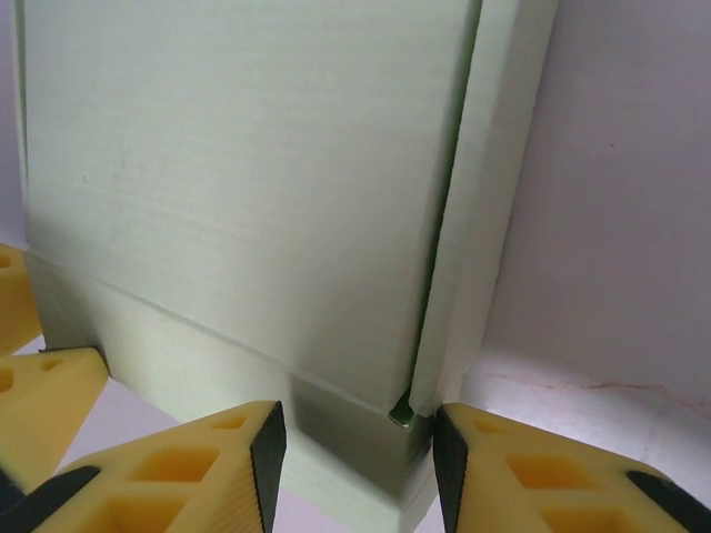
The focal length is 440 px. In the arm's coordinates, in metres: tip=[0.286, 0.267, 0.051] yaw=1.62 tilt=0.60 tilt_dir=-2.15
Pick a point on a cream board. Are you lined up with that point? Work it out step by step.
Cream board: at (240, 161)
Where the gripper would land if lowered vertically: (359, 422)
Gap right in the image ~ -0.030 m
Gap up in the image ~ 0.057 m
Image right, in the arm's axes = (cos(yaw), sin(yaw)) = (cos(1.62), sin(1.62)) = (-0.049, 0.999)
Image up, in the arm's axes = (-sin(yaw), cos(yaw)) = (-0.999, -0.049)
Move = gap right * image right + gap up * image up = -0.030 * (-0.049, 0.999) + 0.057 * (-0.999, -0.049) = (-0.055, -0.033) m
New position = tip + move = (0.286, 0.267) + (-0.055, -0.033) = (0.231, 0.234) m
Length of the move = sqrt((-0.055)**2 + (-0.033)**2) = 0.064 m
Lined up (within 0.02 m)? 0.064 >= 0.02, so no
